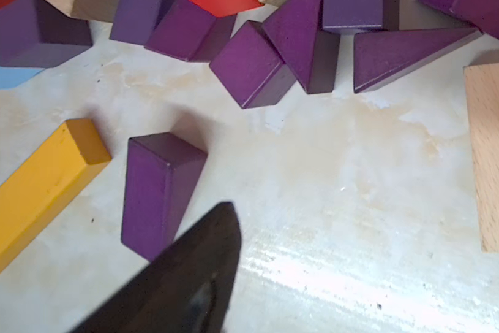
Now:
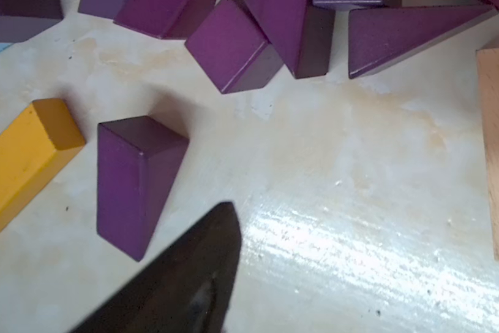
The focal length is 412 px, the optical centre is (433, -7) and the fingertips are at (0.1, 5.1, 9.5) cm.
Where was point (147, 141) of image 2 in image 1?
[172, 154]
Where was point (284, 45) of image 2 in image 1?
[297, 65]
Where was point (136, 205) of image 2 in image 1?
[160, 213]
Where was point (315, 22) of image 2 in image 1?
[323, 45]
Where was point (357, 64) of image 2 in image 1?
[361, 80]
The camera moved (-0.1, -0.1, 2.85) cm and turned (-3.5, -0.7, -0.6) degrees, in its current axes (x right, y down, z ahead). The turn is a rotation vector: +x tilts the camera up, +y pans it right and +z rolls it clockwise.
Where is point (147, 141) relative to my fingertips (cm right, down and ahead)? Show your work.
Same point in image 1: (172, 154)
Lens distortion: small
With the camera's turn undone = (172, 154) rotated by (3.5, 0.7, 0.6) degrees = (183, 122)
Shift in x = 183 - 147 = 36 px
Pixels from centre = 183 - 433 = -250 px
Depth = (focal length * move right - pixels from centre * move ahead) / shift = (412 * (-0.1) - (-250) * 2.85) / 36 = (-41.2 - (-712.5)) / 36 = 671.3 / 36 = 18.6 cm
Right of the camera: about -13.0 cm
Down from the camera: about 6.3 cm
Offset = (right, down, depth) - fingertips = (-13.0, 6.3, 18.6) - (0.1, 5.1, 9.5) = (-13.1, 1.2, 9.1) cm
Between the fingers? no
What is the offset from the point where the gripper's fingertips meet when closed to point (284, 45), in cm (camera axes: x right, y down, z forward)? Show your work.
Same point in image 1: (297, 65)
Lens distortion: small
With the camera's turn undone = (297, 65) rotated by (3.5, 0.7, 0.6) degrees = (303, 38)
Shift in x = 303 - 284 = 19 px
Pixels from centre = 303 - 433 = -130 px
Depth = (focal length * move right - pixels from centre * move ahead) / shift = (412 * (-0.1) - (-130) * 2.85) / 19 = (-41.2 - (-370.5)) / 19 = 329.3 / 19 = 17.3 cm
Right of the camera = (x - centre x) * depth / focal length = (284 - 433) * 17.3 / 412 = -6.3 cm
Down from the camera = (y - centre y) * depth / focal length = (45 - (-7)) * 17.3 / 412 = 2.2 cm
Offset = (right, down, depth) - fingertips = (-6.3, 2.2, 17.3) - (0.1, 5.1, 9.5) = (-6.4, -2.9, 7.8) cm
Between the fingers? no
